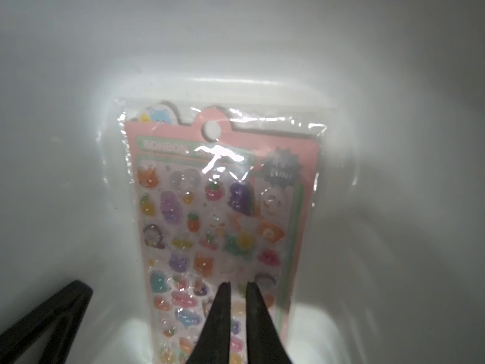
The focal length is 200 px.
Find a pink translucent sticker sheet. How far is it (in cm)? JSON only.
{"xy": [225, 193], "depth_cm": 9.6}
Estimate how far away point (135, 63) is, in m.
0.077
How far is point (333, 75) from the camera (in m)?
0.066
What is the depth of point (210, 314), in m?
0.079
